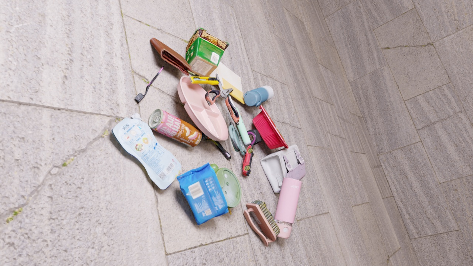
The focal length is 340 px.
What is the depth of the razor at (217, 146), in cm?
106.6
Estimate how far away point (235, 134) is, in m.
1.105
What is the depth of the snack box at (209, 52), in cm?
110.6
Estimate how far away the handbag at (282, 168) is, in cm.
130.3
